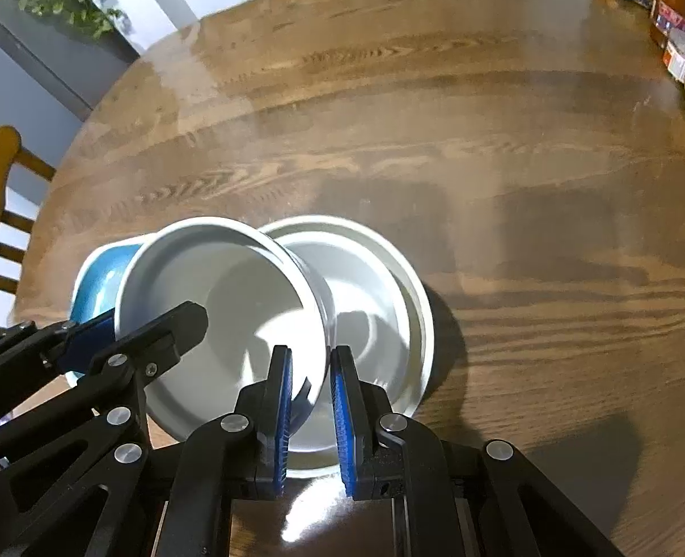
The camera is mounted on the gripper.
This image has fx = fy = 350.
From the camera, how far is the point at (359,37) in cm?

32.7 cm

From the camera, how far is the point at (101,227) in cm?

33.1 cm

From the camera, how far is the point at (368,16) in cm?

33.9 cm

